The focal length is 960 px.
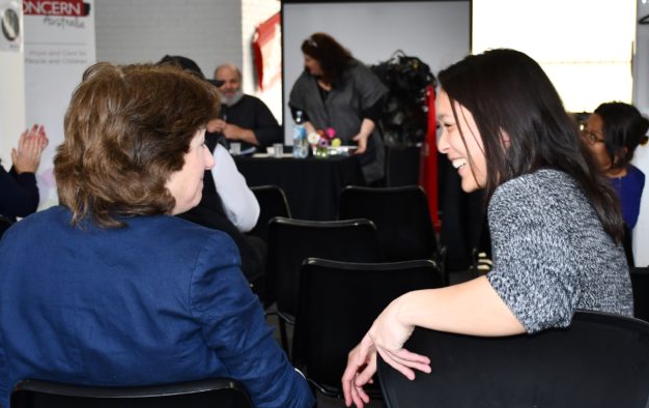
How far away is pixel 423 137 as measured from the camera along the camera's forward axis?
8321 mm

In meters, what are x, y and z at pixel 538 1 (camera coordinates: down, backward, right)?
(-2.25, -10.67, 2.38)

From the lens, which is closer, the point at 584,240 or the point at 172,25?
the point at 584,240

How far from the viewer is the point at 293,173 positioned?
5815mm

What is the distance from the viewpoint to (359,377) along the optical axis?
165 cm

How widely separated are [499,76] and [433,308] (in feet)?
1.39

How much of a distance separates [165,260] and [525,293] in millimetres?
520

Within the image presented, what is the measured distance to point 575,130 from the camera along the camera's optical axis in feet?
5.32

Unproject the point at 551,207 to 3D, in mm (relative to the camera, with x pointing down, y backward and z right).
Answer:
(5, -1427, 338)

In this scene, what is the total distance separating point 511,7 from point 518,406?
9876 millimetres

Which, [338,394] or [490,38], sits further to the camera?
[490,38]

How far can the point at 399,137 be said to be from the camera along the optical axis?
823 cm

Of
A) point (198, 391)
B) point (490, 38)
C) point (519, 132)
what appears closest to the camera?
point (198, 391)

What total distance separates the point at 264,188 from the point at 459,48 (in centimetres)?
488

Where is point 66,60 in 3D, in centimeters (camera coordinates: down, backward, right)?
(-114, -763, -205)

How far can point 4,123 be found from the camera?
6.82 metres

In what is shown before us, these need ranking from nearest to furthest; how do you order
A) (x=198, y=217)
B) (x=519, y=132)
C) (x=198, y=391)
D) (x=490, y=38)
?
(x=198, y=391) → (x=519, y=132) → (x=198, y=217) → (x=490, y=38)

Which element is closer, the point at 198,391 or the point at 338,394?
the point at 198,391

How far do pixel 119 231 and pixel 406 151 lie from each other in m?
6.53

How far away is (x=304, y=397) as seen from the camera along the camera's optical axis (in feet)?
5.27

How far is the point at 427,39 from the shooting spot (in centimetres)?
887

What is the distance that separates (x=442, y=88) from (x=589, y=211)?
34 centimetres

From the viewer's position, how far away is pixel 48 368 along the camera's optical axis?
58.2 inches
